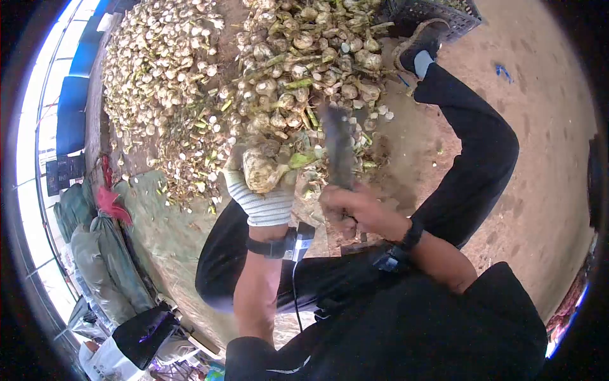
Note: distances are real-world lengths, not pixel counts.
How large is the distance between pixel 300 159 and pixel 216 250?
286 mm

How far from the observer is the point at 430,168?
0.589 m

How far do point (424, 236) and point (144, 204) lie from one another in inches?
60.79

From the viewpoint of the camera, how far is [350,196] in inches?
10.52

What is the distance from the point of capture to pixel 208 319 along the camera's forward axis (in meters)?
1.084

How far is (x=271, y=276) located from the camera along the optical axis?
0.301 m

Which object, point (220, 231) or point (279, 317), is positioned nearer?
point (220, 231)

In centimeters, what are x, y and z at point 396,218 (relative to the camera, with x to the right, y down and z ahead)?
(13.9, 5.3, 27.5)

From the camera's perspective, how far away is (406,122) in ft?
1.892

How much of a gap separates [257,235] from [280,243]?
3.8 centimetres

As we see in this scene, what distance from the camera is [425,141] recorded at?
1.890ft

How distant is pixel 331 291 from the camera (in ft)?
1.242

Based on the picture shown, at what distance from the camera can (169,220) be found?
925 mm

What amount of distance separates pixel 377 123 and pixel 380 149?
0.287 feet

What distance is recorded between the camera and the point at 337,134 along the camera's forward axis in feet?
2.061

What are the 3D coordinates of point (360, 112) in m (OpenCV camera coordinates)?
(0.177, -0.236, 0.598)

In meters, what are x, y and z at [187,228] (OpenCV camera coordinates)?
(-0.643, 0.239, 0.888)

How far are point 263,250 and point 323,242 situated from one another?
0.451m

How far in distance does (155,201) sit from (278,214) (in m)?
1.113
